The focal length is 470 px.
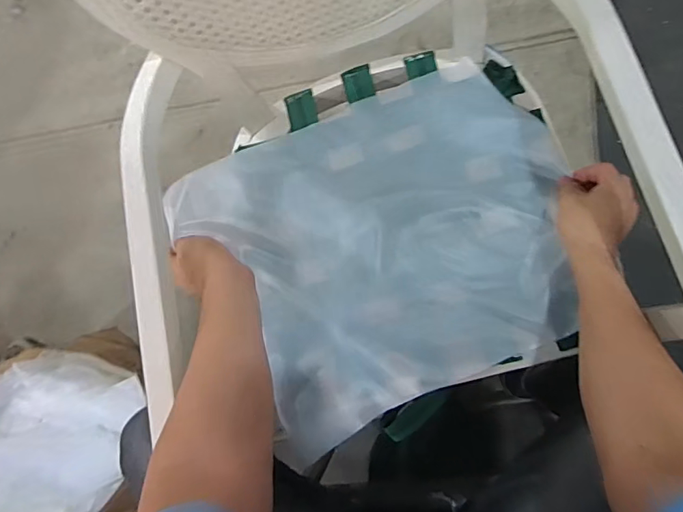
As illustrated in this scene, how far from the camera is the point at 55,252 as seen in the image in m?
1.336

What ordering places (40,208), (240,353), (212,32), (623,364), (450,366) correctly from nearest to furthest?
(623,364)
(240,353)
(212,32)
(450,366)
(40,208)

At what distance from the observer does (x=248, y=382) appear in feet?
1.566

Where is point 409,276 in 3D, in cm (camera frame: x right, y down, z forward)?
(9.3, 2.7, 63.2)

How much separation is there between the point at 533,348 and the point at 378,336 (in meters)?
0.204

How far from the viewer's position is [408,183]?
2.129ft

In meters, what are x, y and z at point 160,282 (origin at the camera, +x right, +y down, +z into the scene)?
(-0.193, 0.029, 0.525)

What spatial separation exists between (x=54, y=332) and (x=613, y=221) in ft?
4.261

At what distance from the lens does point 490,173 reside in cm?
63.4

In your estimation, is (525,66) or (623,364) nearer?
(623,364)

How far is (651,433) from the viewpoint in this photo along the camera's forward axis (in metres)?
0.381

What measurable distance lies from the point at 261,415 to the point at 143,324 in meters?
0.162

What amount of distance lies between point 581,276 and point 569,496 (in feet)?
0.762

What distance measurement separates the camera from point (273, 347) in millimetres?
665

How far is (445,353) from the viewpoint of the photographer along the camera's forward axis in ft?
2.014

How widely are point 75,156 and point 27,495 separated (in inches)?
31.43

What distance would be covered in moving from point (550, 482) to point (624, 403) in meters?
0.146

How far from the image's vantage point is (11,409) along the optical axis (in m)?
1.019

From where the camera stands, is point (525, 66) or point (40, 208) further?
point (40, 208)

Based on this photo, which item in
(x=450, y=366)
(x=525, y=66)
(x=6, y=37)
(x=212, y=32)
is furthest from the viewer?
(x=6, y=37)

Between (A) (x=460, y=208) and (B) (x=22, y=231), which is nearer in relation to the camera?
(A) (x=460, y=208)

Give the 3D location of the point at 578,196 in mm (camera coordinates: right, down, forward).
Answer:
(281, -70, 535)

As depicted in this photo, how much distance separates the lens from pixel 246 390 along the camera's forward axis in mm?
469
